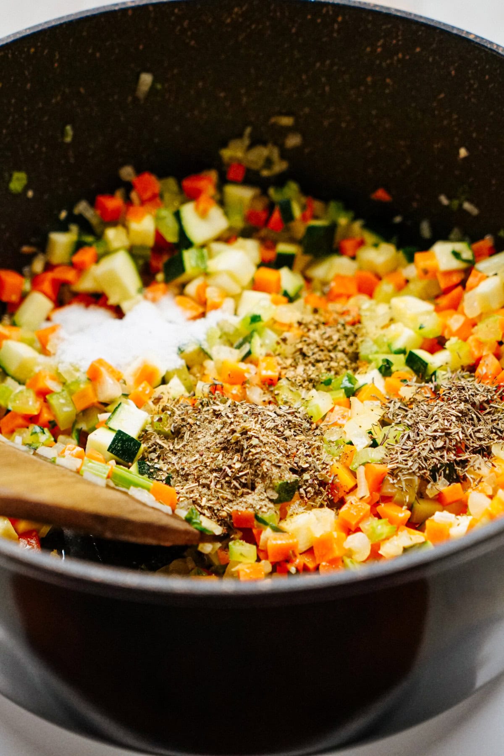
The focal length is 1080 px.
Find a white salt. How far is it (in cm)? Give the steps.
Pixel: (128, 335)
Opposite edges: (56, 339), (224, 315)
Span in pixels = √((224 − 56)² + (339 − 315)²) = 170 px
True span ≈ 7.1 cm
Depth = focal length × true span / span in pixels = 1080 × 7.1 / 170 = 45.1 cm
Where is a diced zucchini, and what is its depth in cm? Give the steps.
Pixel: (118, 276)
Opposite edges: (112, 254), (124, 300)
Span in pixels = √((124 − 112)² + (300 − 254)²) = 48 px
True span ≈ 2.1 cm
Depth = focal length × true span / span in pixels = 1080 × 2.1 / 48 = 47.2 cm
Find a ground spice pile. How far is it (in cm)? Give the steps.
Pixel: (236, 454)
Opposite edges: (145, 445), (328, 465)
Span in pixels = √((328 − 145)² + (465 − 445)²) = 184 px
True span ≈ 6.6 cm
Depth = focal length × true span / span in pixels = 1080 × 6.6 / 184 = 38.7 cm
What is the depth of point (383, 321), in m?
0.457
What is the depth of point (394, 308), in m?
0.458
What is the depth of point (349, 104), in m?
0.458
